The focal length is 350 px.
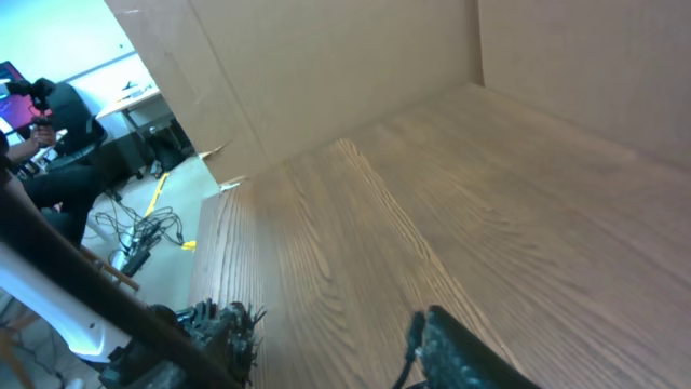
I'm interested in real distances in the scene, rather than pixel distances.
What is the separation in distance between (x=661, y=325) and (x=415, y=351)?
0.257 metres

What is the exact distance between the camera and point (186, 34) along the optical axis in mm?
733

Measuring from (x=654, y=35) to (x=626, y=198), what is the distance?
8.95 inches

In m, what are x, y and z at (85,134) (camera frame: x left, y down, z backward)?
(2.327, -0.526, -3.146)

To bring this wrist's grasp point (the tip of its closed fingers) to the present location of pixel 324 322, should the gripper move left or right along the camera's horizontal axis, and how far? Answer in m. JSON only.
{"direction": "left", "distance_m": 0.026}

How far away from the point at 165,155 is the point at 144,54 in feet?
10.144

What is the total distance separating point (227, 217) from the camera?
81.6 cm

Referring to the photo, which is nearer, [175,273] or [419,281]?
[419,281]

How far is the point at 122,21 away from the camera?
68.9cm

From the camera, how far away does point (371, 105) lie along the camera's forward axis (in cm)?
94.7

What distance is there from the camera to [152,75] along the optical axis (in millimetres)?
757

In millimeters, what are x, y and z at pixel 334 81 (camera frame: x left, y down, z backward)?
(21, -280, -883)

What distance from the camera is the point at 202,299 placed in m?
0.623

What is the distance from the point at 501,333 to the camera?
40.9cm

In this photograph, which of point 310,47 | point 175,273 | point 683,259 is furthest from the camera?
point 175,273

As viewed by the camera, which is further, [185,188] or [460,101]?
[185,188]

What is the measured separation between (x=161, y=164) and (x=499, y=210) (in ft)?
11.970

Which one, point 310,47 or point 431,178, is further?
point 310,47

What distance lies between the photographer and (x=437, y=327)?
0.264ft

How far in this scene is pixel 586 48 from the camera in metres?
0.589

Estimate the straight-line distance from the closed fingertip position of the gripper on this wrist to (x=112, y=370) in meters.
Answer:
0.387

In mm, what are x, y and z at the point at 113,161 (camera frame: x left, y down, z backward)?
(2233, -303, -3397)

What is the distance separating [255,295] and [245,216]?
25.1cm

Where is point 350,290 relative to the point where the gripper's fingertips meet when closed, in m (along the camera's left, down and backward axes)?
(-0.012, 0.113, -0.437)

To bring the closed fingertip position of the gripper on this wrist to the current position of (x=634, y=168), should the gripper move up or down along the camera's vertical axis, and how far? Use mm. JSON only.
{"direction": "up", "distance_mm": 73}

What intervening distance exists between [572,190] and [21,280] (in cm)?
69.7

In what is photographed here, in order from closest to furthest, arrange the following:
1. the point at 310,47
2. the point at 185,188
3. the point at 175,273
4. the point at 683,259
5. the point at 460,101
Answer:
the point at 683,259 < the point at 310,47 < the point at 460,101 < the point at 175,273 < the point at 185,188
